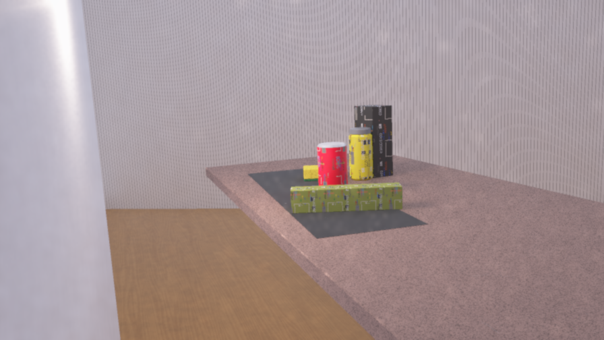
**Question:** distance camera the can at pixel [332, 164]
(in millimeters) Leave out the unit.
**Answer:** 1116

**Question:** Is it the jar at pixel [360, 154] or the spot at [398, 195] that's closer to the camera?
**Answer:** spot at [398, 195]

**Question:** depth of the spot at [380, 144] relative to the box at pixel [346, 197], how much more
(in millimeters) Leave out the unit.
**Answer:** 334

